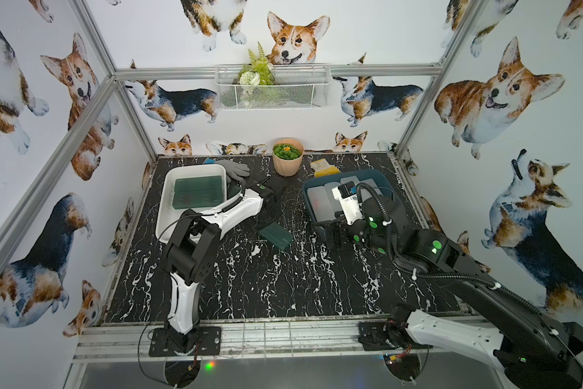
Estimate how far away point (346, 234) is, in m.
0.589
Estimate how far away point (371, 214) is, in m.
0.481
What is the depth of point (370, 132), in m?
1.206
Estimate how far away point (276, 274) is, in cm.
88.1
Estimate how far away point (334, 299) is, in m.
0.829
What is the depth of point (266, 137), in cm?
123.2
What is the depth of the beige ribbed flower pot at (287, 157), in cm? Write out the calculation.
True size ≈ 12.5 cm
Edges: (272, 157), (302, 157)
Apparent size = 302 − 272 = 30 px
Focal length ≈ 260 px
Distance from the camera = focal length × true size / apparent size = 260 × 12.5 / 30 = 108.3 cm
